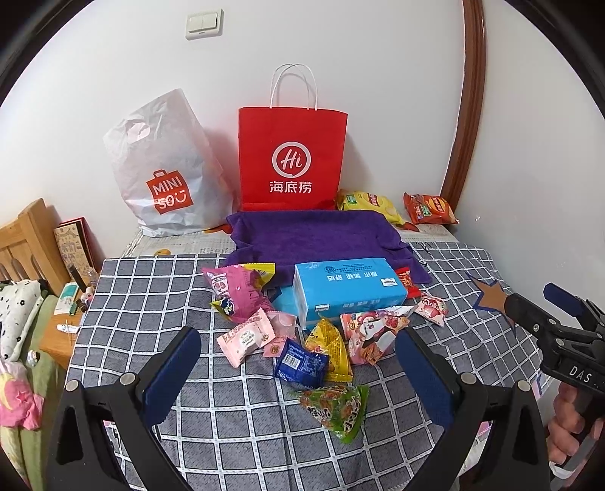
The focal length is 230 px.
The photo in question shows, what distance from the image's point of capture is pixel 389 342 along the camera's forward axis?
242 millimetres

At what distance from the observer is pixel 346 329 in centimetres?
30.7

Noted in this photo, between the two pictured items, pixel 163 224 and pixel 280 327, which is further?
pixel 163 224

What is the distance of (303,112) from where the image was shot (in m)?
0.403

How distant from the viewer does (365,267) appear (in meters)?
0.344

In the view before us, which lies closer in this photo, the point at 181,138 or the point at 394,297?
the point at 394,297

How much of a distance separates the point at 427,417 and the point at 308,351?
18.2 cm

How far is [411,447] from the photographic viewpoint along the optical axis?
183 mm

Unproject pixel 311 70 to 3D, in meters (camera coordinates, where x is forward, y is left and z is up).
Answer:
(0.426, -0.031, 0.472)

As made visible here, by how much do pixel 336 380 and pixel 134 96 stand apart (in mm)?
733

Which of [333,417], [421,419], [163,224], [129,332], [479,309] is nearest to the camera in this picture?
[333,417]

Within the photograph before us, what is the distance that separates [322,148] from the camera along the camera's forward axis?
0.460 m

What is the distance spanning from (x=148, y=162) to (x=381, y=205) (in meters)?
0.580

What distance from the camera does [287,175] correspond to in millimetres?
493

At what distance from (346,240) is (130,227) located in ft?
2.123

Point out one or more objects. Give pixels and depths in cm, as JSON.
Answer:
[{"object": "green packet", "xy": [335, 410], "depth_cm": 18.7}, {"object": "dark blue packet", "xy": [301, 365], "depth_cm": 24.9}]

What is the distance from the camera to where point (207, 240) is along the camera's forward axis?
1.570 ft

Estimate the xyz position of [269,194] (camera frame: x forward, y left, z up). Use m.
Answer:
(0.516, 0.065, 0.156)
